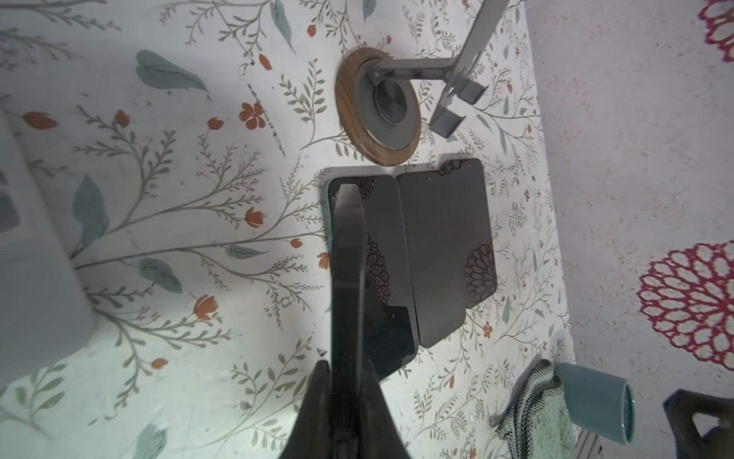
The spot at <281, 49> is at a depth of 0.177 m.
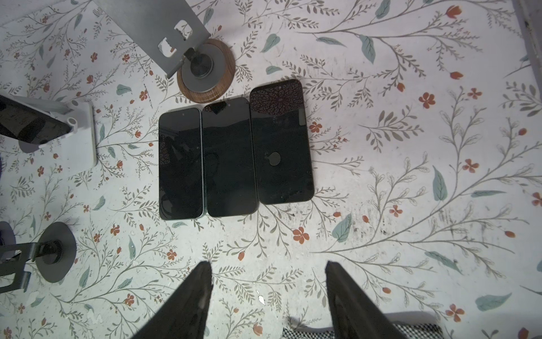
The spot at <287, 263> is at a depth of 0.228 m.
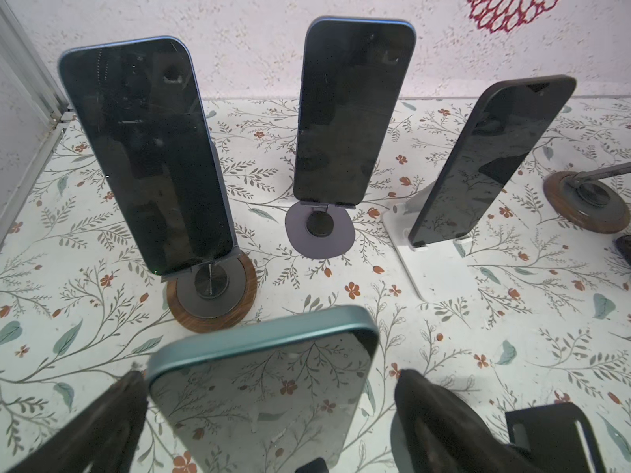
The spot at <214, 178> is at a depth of 0.183 m.
